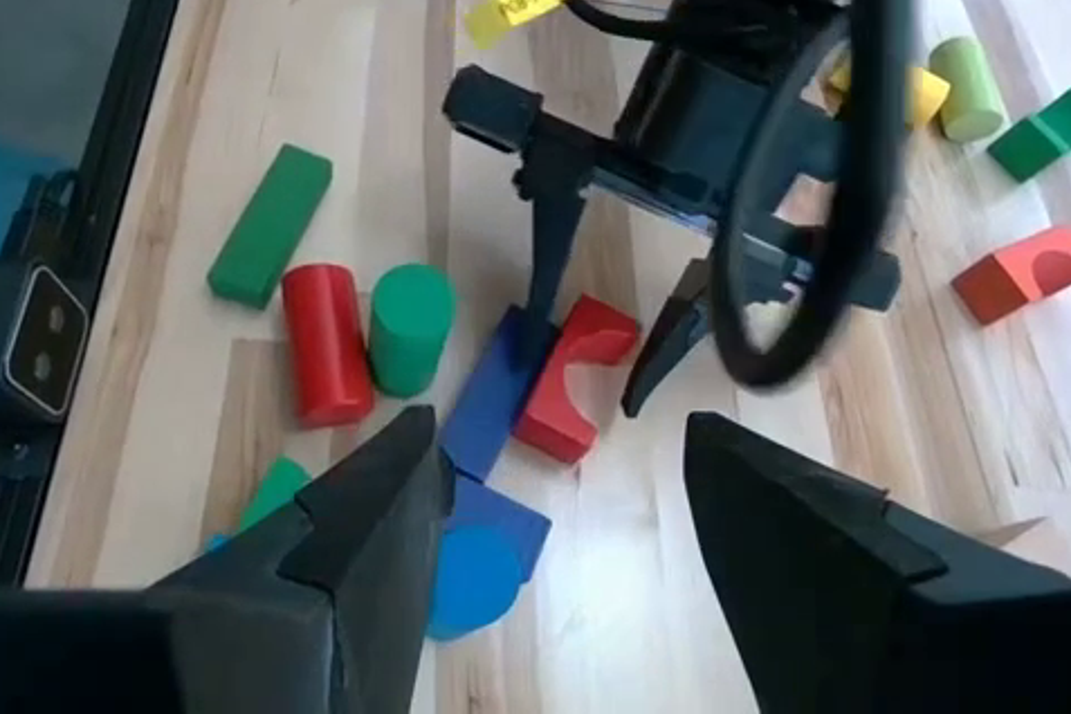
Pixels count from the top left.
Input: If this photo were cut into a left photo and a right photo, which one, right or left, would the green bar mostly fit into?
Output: left
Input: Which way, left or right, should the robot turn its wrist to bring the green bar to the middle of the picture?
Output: left
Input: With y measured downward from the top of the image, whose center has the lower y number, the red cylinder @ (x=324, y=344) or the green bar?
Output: the green bar
